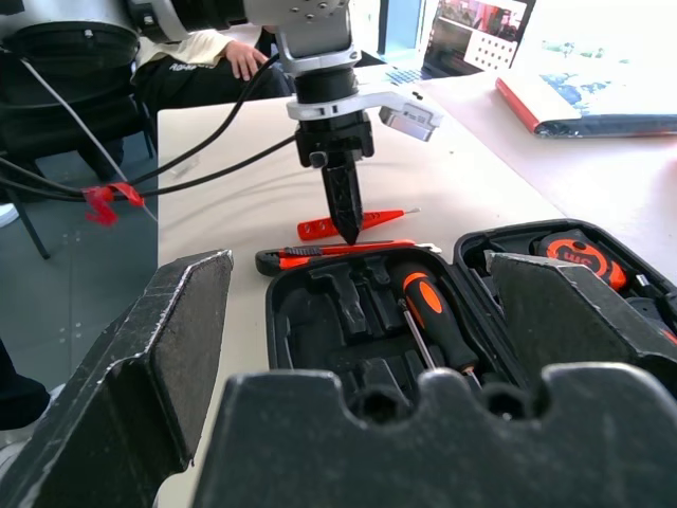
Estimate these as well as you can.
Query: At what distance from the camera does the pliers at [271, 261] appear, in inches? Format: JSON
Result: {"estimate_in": 12.6}
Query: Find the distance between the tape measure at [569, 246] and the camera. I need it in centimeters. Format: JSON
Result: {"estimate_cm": 31.9}
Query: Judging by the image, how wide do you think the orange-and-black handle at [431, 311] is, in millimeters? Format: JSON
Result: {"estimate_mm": 22}
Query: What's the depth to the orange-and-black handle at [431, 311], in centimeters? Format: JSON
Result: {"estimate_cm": 27.2}
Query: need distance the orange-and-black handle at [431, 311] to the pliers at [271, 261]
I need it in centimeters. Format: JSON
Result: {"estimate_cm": 12.4}
